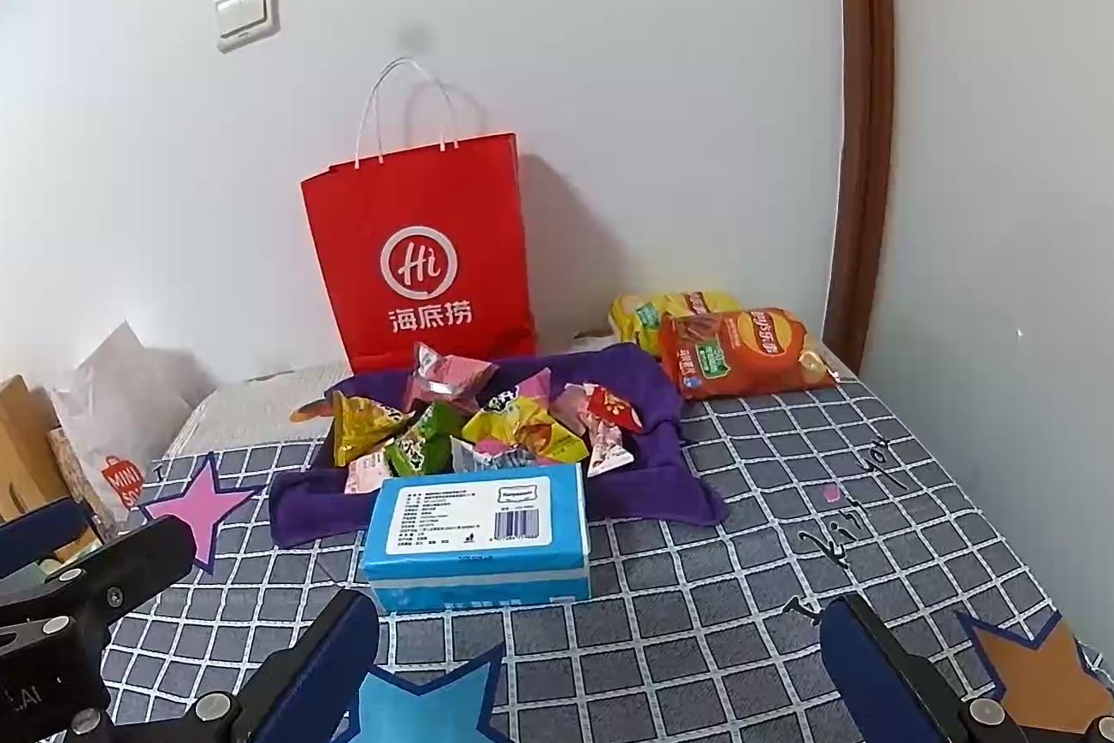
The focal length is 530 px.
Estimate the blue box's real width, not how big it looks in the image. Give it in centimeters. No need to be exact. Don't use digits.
ten centimetres
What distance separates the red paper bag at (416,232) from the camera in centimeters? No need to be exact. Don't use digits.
forty-nine centimetres
